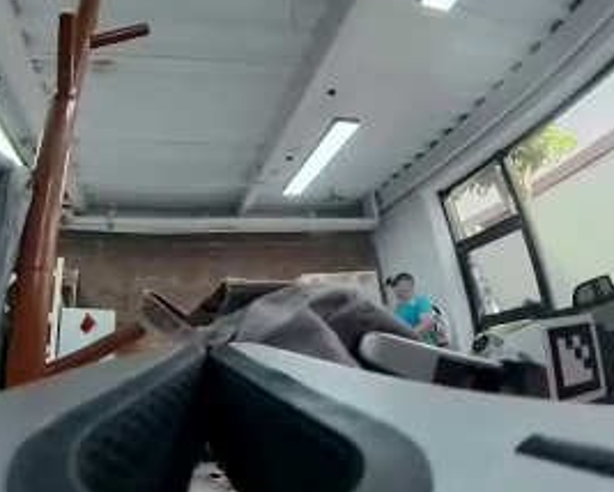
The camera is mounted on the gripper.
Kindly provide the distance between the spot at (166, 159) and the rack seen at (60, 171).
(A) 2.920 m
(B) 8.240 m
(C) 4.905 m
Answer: (A)
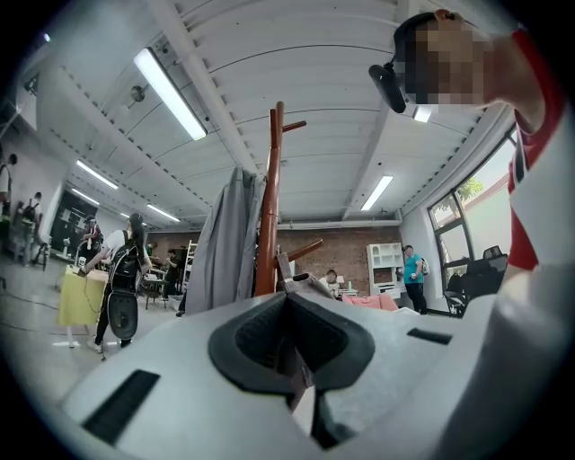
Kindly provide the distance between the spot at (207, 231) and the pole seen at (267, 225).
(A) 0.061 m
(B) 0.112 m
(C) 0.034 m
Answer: (B)
